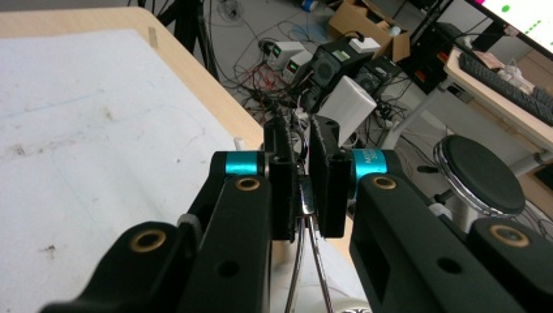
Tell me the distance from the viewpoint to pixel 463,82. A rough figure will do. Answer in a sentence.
Relative to the camera, pixel 463,82 sits at a depth of 108 centimeters.
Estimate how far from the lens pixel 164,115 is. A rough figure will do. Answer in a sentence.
In this image, the depth of pixel 164,115 is roughly 40 centimeters.
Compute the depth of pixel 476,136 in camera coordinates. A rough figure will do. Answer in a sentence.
The camera sees pixel 476,136 at a depth of 156 centimeters.
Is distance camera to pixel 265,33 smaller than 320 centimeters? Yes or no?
Yes.
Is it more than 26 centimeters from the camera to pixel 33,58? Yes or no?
Yes.
